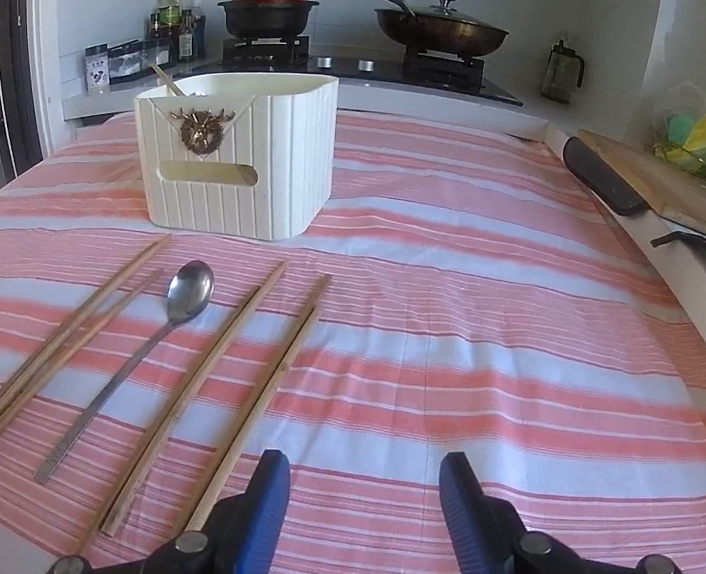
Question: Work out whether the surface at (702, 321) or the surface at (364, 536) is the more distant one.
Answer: the surface at (702, 321)

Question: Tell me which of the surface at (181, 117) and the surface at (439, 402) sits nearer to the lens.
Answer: the surface at (439, 402)

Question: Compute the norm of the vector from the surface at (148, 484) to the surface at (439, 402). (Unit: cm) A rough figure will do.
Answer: about 16 cm

